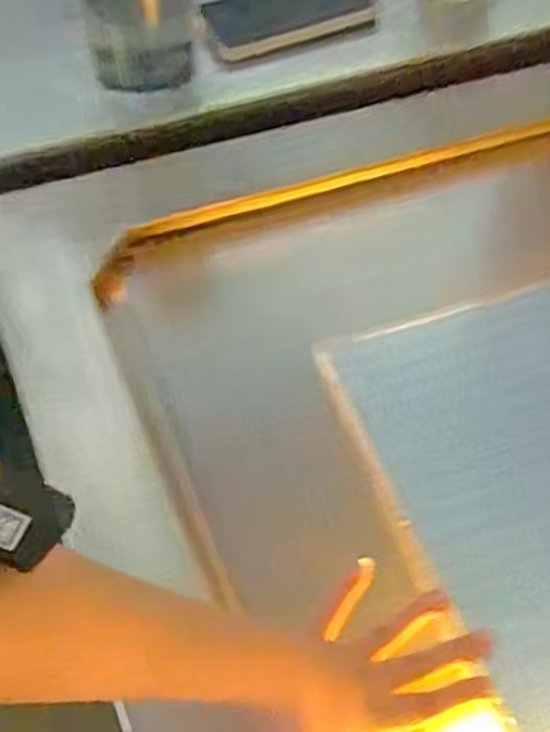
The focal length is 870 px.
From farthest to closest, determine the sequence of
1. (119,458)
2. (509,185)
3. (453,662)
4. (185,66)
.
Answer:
(509,185), (185,66), (119,458), (453,662)

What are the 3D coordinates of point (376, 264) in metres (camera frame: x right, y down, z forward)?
(0.109, -0.101, 0.944)

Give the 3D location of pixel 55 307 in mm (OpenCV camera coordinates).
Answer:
(-172, -40, 720)

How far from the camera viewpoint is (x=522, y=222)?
912 millimetres

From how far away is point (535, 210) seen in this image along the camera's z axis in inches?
36.02

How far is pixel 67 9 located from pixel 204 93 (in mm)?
129

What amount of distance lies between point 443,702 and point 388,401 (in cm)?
43.9

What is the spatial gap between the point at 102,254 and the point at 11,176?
0.107m

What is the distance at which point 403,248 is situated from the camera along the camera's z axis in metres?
0.926

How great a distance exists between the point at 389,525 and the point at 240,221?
32.0 centimetres

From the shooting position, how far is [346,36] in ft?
2.766

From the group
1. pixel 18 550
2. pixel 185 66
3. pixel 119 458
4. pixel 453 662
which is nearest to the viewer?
pixel 18 550

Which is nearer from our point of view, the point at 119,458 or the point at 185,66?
the point at 119,458

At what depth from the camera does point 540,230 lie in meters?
0.919

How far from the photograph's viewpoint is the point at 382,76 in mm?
842

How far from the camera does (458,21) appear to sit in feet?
2.917

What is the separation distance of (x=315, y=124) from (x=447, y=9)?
0.605 feet

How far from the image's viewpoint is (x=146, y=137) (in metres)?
0.790

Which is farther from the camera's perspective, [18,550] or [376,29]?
[376,29]

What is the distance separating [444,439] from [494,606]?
0.232 meters

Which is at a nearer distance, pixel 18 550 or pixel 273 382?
pixel 18 550

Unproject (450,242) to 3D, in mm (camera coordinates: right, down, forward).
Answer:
(184, -122, 924)

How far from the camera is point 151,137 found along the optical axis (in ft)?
2.597
